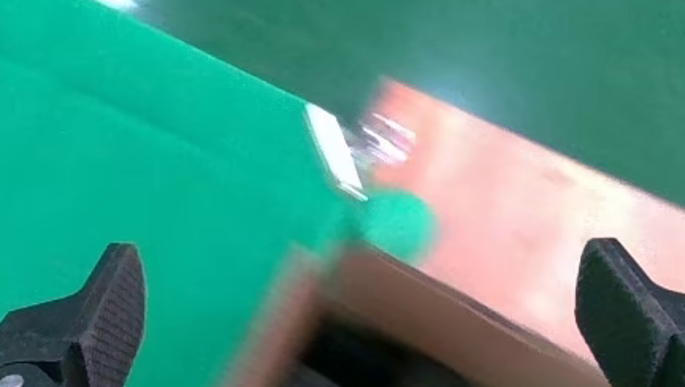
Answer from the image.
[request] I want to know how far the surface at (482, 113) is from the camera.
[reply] 53.7 centimeters.
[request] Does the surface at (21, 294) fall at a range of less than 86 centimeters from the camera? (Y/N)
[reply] Y.
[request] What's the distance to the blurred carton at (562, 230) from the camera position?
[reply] 51.1 centimeters.
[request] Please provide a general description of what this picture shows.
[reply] The picture shows a blurred view between two dark gripper fingers of an open brown box, with bright green and pinkish surfaces around it and a darker green area behind them.
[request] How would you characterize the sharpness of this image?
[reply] Blurry, with visible motion blur
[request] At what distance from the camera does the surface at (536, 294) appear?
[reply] 50.0 centimeters.
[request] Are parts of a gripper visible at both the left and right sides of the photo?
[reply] Yes, dark gripper parts are visible at both sides.
